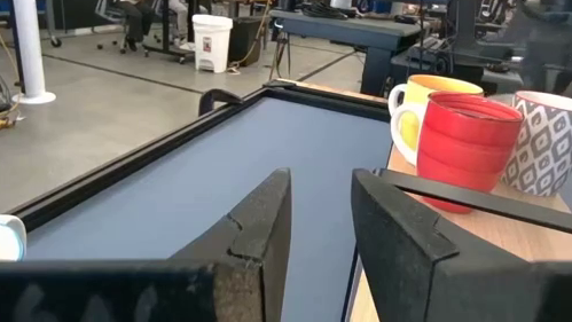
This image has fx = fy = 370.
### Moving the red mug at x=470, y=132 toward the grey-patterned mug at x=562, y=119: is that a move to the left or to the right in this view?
right

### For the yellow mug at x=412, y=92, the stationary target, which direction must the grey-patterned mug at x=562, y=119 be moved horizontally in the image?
left

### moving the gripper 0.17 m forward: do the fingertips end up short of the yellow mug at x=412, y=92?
Yes

